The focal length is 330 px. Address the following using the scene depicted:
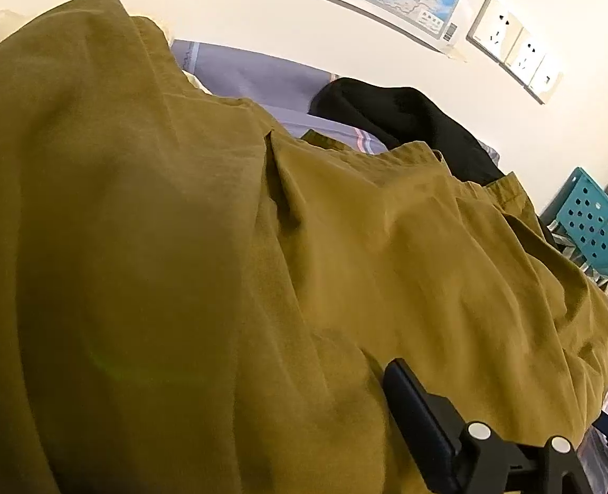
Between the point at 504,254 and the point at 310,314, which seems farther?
the point at 504,254

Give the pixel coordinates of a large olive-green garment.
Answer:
[172,285]

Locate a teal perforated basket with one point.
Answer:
[594,222]

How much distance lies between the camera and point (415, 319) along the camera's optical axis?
0.437 feet

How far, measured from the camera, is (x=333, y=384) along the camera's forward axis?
0.097 meters

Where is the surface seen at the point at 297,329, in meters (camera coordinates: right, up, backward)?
(-0.002, -0.026, -0.099)

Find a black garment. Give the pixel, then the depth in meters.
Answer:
(404,116), 0.331 meters

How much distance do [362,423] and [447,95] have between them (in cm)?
45.2

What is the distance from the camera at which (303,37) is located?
11.83 inches

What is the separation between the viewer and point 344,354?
10.7 centimetres

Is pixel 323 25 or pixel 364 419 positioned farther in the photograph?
pixel 323 25

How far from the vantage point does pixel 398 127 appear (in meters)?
0.327

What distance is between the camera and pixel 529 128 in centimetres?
47.0

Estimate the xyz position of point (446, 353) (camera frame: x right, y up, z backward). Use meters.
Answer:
(0.062, -0.044, -0.124)

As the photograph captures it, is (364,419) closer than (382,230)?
Yes

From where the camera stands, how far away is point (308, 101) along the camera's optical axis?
0.354 m

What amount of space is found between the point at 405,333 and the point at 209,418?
0.302ft

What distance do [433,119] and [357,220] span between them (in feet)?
0.771

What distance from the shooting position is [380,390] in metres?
0.102

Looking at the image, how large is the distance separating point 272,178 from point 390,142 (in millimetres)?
222
